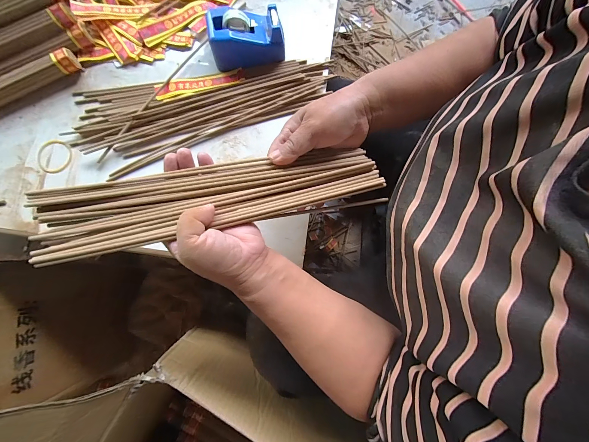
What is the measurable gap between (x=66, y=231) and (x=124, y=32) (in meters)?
0.32

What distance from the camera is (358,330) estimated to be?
0.845 ft

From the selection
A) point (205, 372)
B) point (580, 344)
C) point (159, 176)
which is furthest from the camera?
point (205, 372)

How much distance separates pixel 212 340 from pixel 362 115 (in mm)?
382

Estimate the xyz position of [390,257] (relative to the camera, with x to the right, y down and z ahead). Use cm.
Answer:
(9.1, 3.4, 24.7)

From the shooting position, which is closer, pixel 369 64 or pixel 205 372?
pixel 205 372

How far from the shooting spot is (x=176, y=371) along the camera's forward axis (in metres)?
0.34

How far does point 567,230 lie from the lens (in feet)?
0.43

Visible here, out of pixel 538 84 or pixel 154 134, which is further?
pixel 154 134

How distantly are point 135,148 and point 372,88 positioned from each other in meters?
0.31

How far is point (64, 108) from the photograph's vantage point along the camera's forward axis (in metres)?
0.36

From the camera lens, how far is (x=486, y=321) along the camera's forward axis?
15.1 centimetres

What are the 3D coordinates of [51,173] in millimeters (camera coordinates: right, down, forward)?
(-324, -63, 349)

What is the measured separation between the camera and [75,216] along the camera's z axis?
23.2cm

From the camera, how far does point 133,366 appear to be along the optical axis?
27.60 inches

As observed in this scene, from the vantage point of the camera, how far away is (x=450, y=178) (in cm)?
21.3

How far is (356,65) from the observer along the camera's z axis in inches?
33.85

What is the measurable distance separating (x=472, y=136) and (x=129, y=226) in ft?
0.96

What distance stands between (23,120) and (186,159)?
297 millimetres

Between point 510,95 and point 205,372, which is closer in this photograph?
point 510,95

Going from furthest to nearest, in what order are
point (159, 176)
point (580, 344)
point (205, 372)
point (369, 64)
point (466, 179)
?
point (369, 64)
point (205, 372)
point (159, 176)
point (466, 179)
point (580, 344)

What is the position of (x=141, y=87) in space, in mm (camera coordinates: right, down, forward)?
(-217, -189, 370)

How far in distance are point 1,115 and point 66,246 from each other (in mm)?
298
